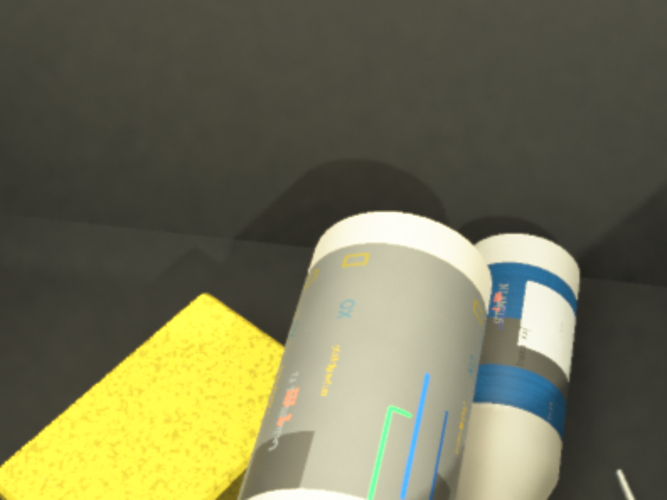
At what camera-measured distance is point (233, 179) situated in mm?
506

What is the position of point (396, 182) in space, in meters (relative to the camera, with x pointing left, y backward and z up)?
(-0.027, -0.484, 0.029)

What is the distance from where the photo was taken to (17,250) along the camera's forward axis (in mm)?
548

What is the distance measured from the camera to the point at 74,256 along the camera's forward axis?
54.2 cm

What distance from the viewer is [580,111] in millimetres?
430

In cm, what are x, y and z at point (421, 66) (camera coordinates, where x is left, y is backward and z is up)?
(-3.4, -43.1, 7.0)

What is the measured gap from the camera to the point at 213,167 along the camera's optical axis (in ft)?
1.650

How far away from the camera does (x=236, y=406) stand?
1.441ft

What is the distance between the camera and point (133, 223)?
1.794 feet

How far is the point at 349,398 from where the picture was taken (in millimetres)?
354

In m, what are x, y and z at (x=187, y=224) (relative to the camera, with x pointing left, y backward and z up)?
(0.068, -0.539, 0.012)

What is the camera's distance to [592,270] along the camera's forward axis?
500 mm
